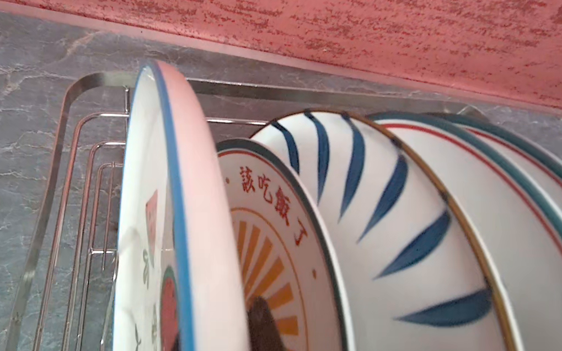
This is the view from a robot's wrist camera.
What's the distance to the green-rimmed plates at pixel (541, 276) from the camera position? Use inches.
6.1 in.
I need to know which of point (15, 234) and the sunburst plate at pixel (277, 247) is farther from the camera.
Point (15, 234).
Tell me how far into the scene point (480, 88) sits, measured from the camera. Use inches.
20.5 in.
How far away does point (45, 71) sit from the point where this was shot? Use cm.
31.9 cm.
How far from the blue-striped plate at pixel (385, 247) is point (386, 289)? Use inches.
0.6 in.
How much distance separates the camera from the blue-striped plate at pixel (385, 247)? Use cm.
16.8 cm.
